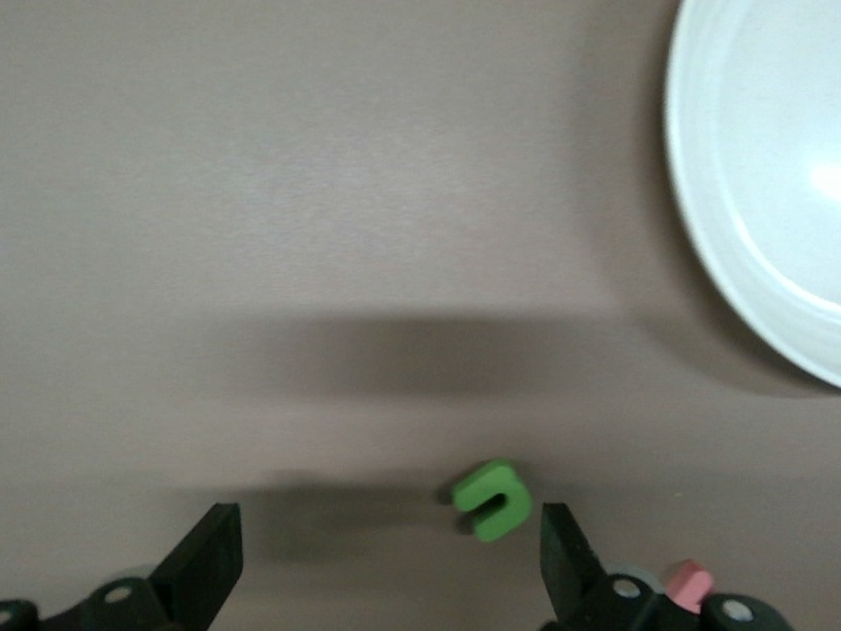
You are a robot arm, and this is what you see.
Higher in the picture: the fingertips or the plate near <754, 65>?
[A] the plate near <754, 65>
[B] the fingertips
[A] the plate near <754, 65>
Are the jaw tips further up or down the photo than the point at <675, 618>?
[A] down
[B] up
[B] up
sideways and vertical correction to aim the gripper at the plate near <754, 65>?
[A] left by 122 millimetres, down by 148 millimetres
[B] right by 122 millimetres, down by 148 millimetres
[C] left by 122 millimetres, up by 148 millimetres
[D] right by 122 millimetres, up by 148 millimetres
[D] right by 122 millimetres, up by 148 millimetres
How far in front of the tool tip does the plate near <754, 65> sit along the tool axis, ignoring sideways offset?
20 millimetres
